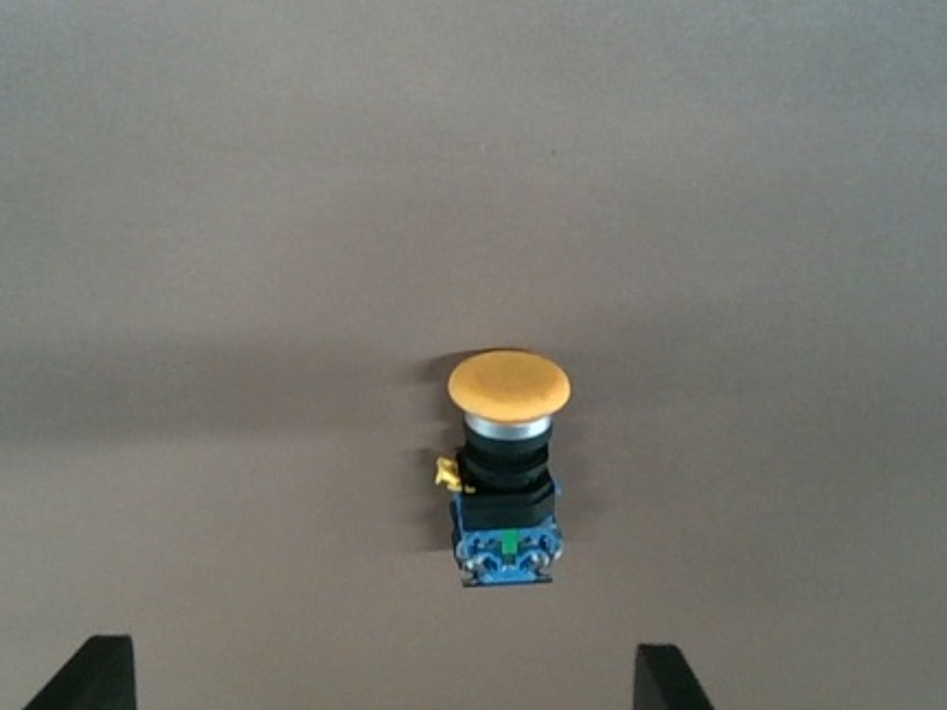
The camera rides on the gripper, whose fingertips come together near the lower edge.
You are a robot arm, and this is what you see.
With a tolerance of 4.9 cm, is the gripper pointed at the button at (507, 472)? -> yep
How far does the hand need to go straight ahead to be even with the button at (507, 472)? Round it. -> ~11 cm
